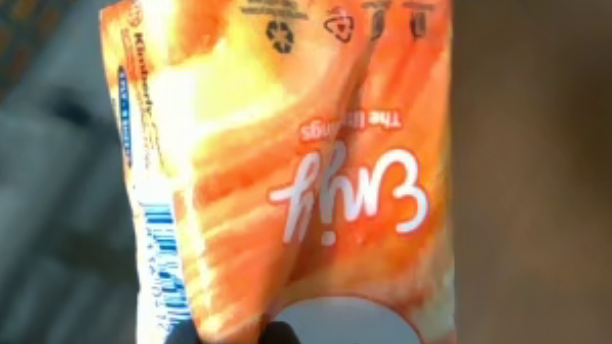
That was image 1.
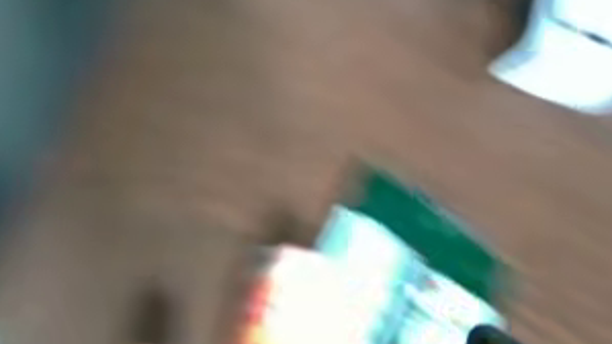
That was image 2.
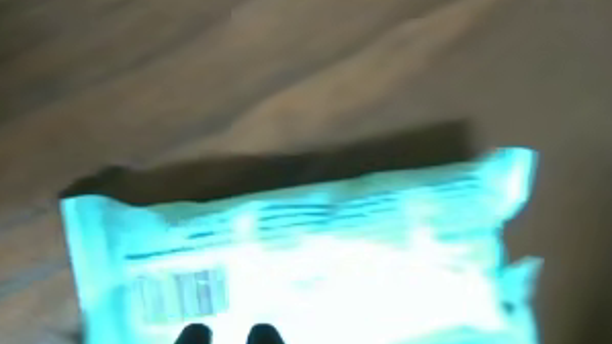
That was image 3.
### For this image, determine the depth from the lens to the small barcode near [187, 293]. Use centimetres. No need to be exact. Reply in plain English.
Maybe 16 cm.

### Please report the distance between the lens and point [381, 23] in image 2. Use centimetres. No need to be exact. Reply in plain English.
Depth: 51 cm.

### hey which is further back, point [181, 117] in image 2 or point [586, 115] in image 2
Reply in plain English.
point [586, 115] in image 2

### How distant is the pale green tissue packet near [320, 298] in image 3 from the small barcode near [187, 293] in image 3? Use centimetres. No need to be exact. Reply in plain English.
That's roughly 3 cm.

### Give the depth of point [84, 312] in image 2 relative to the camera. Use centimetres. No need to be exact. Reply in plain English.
It's 38 cm away.

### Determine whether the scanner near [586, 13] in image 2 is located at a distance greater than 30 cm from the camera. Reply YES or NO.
YES

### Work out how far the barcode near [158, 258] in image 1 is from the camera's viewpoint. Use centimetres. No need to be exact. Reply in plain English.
Its depth is about 9 cm.

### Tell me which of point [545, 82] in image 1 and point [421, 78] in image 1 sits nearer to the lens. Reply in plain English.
The closer one is point [421, 78] in image 1.

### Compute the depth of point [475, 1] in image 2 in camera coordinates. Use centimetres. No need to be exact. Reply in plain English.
56 cm, roughly.

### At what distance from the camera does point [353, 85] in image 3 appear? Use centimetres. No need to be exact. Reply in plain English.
Around 20 cm.

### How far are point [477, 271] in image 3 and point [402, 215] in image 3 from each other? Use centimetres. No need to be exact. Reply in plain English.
Roughly 3 cm in a straight line.

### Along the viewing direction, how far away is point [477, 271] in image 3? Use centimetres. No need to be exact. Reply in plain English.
Approximately 19 cm.

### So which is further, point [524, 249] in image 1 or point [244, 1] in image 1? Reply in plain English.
Point [524, 249] in image 1 is deeper.

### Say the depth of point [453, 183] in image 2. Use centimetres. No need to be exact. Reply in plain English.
Looks like 52 cm.

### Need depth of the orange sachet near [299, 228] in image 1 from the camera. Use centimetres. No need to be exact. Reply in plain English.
That's 9 cm.

